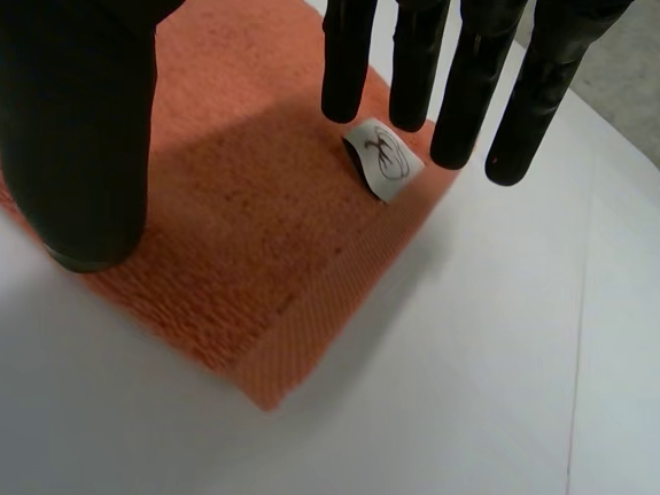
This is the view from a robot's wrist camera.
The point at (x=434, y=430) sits 14.9 cm from the camera.
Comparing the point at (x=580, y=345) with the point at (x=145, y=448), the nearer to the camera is the point at (x=145, y=448).
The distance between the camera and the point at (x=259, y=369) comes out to 13.3 cm.
